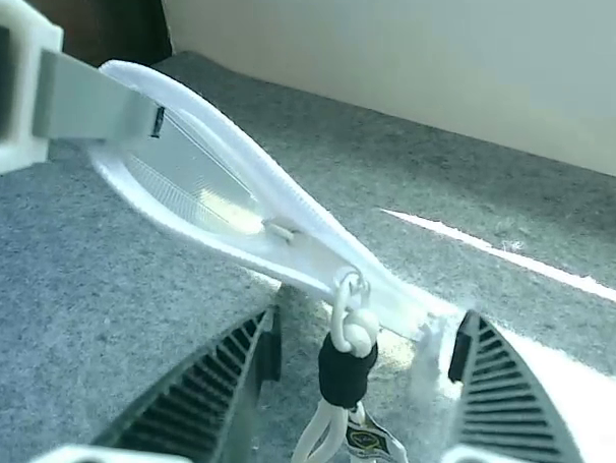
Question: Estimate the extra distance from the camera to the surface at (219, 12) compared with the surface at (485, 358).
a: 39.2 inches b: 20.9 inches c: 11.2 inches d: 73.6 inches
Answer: b

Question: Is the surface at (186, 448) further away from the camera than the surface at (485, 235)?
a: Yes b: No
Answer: b

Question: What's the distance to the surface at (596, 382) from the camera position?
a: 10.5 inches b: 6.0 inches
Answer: a

